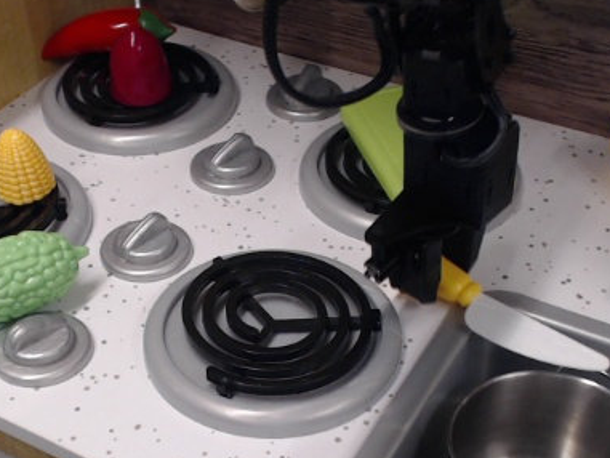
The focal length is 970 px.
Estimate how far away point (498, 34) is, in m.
0.414
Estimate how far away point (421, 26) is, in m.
0.425
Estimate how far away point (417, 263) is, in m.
0.482
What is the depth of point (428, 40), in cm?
41.8
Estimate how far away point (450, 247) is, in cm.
53.2
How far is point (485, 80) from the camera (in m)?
0.421
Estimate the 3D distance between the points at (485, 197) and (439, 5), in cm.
9.3
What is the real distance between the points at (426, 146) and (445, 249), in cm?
9.8
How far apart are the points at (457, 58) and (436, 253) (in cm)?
10.5
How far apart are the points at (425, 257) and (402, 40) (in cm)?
10.3
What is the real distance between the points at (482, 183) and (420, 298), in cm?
8.4
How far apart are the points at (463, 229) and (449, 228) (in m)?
0.010
